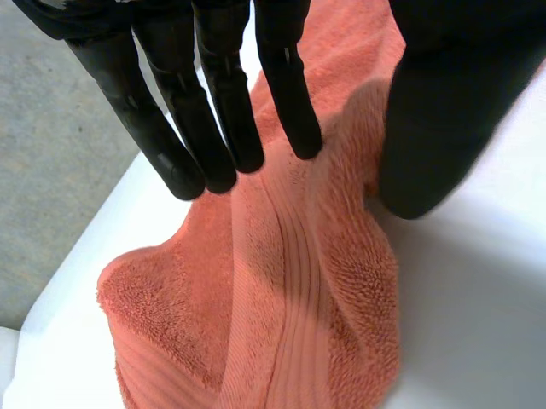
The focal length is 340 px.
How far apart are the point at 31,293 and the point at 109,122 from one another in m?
0.339

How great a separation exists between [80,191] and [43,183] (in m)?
0.056

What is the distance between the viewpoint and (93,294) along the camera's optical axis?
18.01 inches

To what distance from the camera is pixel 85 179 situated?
0.598 metres

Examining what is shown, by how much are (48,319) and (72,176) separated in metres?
0.239

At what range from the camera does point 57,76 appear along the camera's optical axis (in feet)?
1.752

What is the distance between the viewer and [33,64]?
51.4 cm

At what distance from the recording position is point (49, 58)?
52.2cm

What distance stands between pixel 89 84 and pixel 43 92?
69 millimetres

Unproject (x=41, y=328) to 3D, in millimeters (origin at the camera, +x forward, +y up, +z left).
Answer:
(515, -188, 361)

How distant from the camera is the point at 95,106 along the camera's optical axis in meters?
0.576

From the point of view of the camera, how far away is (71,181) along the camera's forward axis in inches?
23.08

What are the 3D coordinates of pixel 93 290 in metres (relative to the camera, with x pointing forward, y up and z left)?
(0.465, -0.116, 0.252)

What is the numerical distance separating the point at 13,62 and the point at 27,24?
0.061 metres

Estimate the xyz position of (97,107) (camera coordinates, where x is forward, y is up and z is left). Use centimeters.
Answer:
(57.9, 17.4, 30.7)

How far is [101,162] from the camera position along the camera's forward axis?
0.605 m

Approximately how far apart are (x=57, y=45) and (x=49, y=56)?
2.1cm

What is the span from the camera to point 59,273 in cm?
59.3
